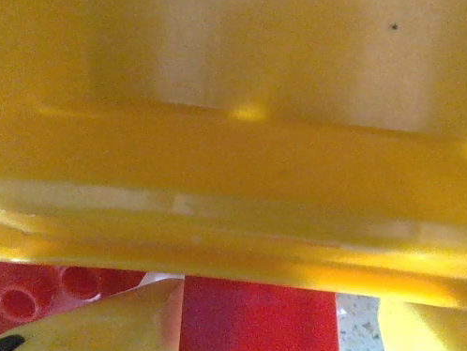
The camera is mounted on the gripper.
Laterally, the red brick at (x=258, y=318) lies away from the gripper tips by 6 mm to the left.
